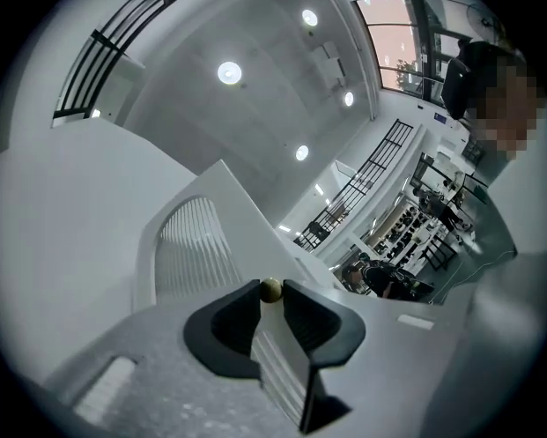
(1) Estimate the distance between the camera and the small brass knob at pixel [270, 291]. (in m)
Solution: 0.10 m
(2) Estimate how far the point at [305, 98] lies from the small brass knob at pixel [270, 291] in the physical scene. (in m)
Solution: 5.80 m
(3) Does the point at [305, 98] lie farther from the camera than the point at [176, 148]? (Y/N)
Solution: Y
(4) what is distance of the point at [214, 102] to the camera
(in m)
Solution: 2.89 m
(5) Let me know the depth of the point at [281, 181]. (in m)
Solution: 5.74 m
(6) At what distance from the camera does the point at [261, 104] appear (m)?
Solution: 3.46 m
